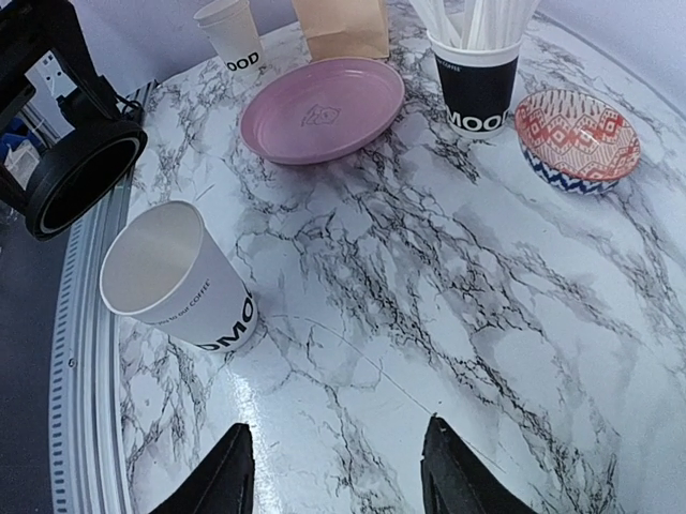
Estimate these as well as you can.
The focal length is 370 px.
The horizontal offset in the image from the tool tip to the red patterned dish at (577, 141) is 0.236 meters to the right.
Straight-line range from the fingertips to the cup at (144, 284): 0.218 meters.
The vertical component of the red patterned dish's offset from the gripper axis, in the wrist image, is 0.057 meters up.
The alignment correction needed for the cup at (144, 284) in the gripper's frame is 0.144 meters to the left and 0.044 meters down.
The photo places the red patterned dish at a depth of 0.294 meters.
